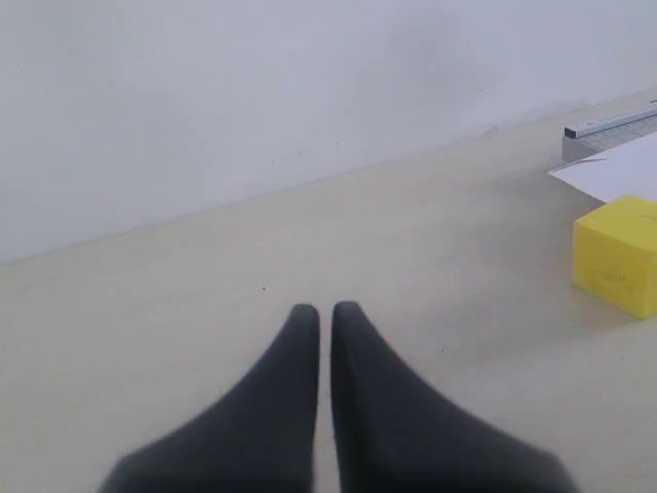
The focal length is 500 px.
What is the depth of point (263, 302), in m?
0.467
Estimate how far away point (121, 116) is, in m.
0.603
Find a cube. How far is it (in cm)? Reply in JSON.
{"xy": [618, 256], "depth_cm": 36.6}
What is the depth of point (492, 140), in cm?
71.0
